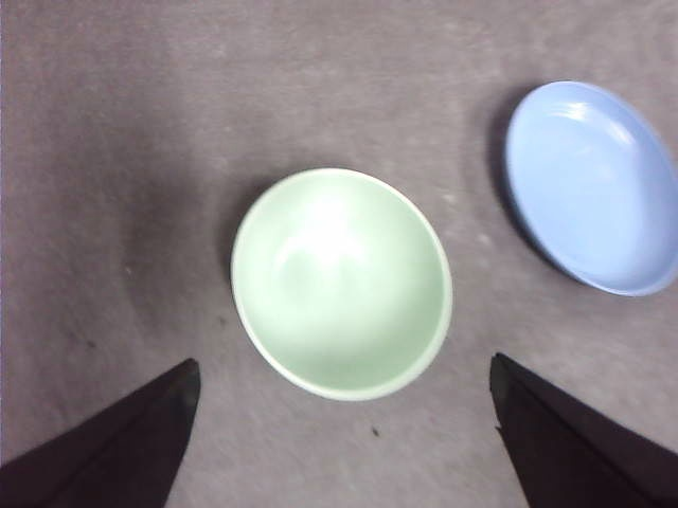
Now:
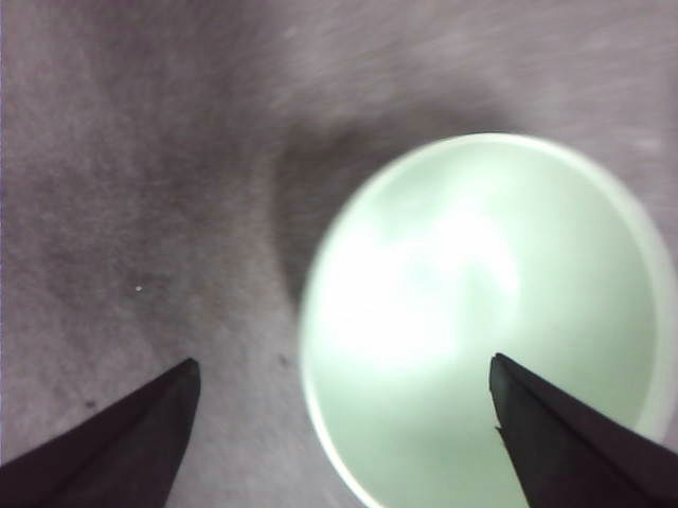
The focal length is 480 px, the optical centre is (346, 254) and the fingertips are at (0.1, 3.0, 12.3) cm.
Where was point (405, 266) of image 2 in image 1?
[295, 256]
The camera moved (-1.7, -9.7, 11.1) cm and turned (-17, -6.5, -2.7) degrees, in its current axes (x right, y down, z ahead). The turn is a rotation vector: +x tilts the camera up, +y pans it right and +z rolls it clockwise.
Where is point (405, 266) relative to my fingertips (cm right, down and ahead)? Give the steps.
Match in image 1: (295, 256)
Lens distortion: small
Without the rotation = (295, 256) rotated by (17, 6.5, 2.7) degrees = (352, 109)
Shift in y = 109 - 266 = -157 px
Pixels from centre = 109 - 254 = -145 px
Depth = (focal length * move down - pixels from centre * move ahead) / shift = (480 * (-9.7) - (-145) * 11.1) / (-157) = (-4656 - (-1609.5)) / (-157) = -3046.5 / (-157) = 19.4 cm
Right of the camera = (x - centre x) * depth / focal length = (405 - 346) * 19.4 / 480 = 2.4 cm
Down from the camera = (y - centre y) * depth / focal length = (266 - 254) * 19.4 / 480 = 0.5 cm
Offset = (right, down, depth) - fingertips = (2.4, 0.5, 19.4) - (0.1, 3.0, 12.3) = (2.3, -2.5, 7.1) cm
Between the fingers? no
